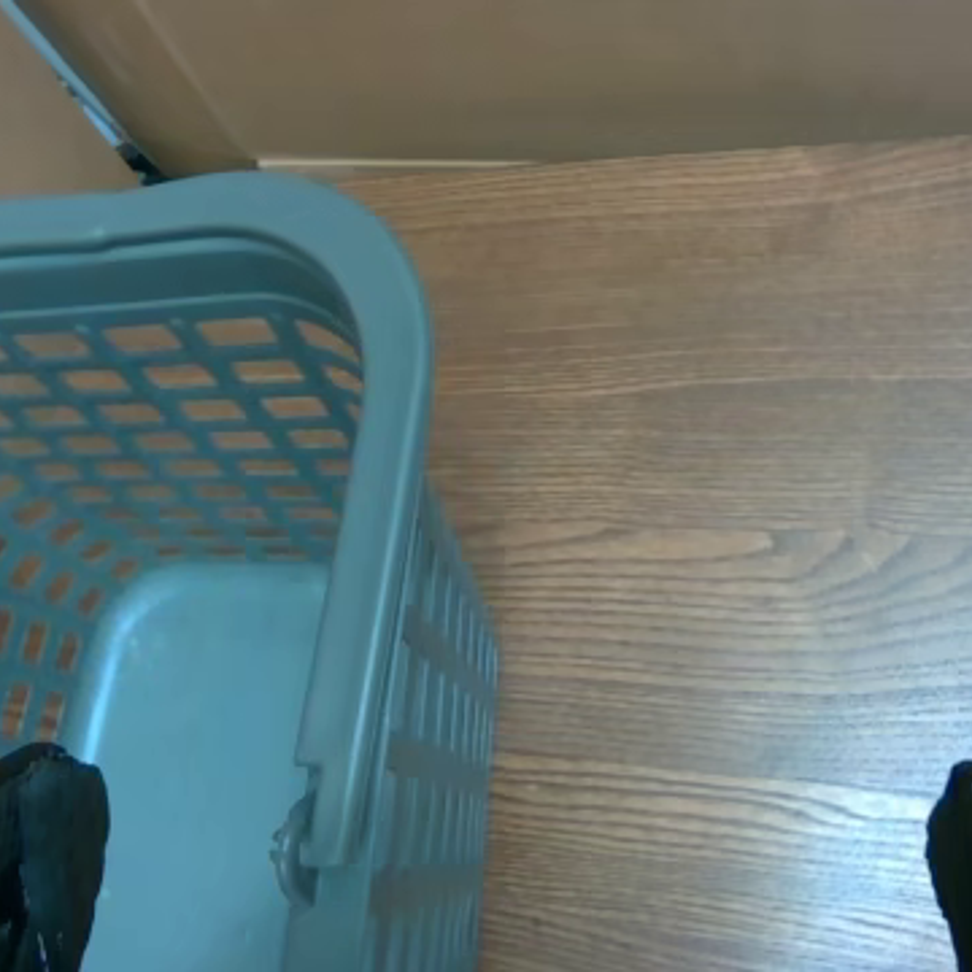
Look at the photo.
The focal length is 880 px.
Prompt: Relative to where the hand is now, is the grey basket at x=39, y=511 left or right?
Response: Left

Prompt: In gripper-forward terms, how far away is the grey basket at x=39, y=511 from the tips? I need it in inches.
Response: 11.8 in

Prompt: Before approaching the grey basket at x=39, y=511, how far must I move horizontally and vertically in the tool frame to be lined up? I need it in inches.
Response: Left: 8.9 in; down: 4.8 in

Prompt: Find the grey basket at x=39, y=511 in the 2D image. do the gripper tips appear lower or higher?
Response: Lower

